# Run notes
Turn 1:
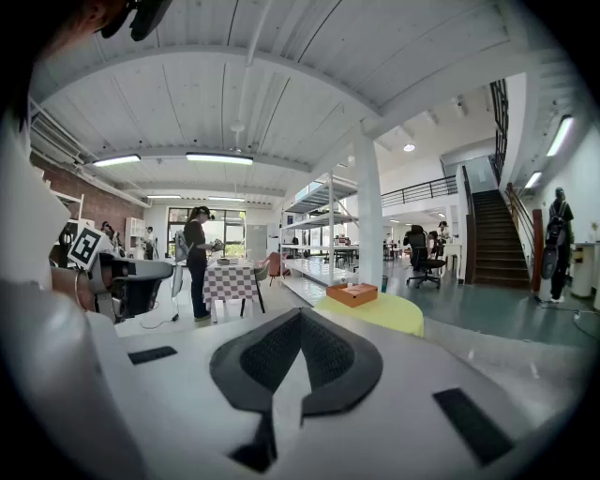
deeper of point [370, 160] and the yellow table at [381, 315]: point [370, 160]
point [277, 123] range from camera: 1.9 m
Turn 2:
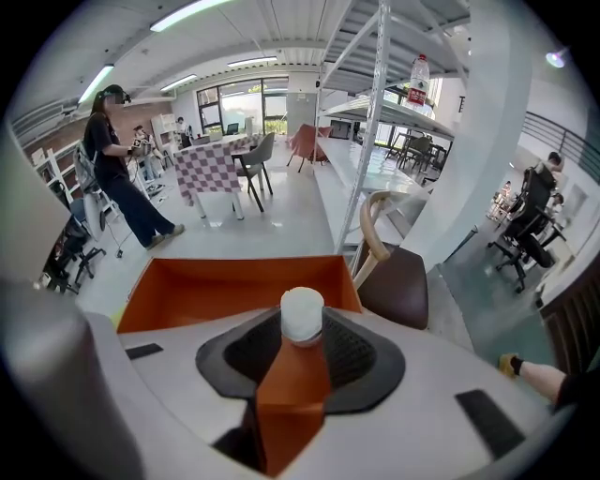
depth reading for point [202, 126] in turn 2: 4.2 m
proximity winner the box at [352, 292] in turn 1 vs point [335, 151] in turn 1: the box at [352, 292] in turn 1
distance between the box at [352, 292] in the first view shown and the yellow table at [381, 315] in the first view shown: 0.2 m
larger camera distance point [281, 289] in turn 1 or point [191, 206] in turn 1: point [191, 206] in turn 1
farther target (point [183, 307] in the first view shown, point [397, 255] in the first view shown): point [397, 255] in the first view shown
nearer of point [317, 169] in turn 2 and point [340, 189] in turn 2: point [340, 189] in turn 2
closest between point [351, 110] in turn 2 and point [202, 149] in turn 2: point [351, 110] in turn 2
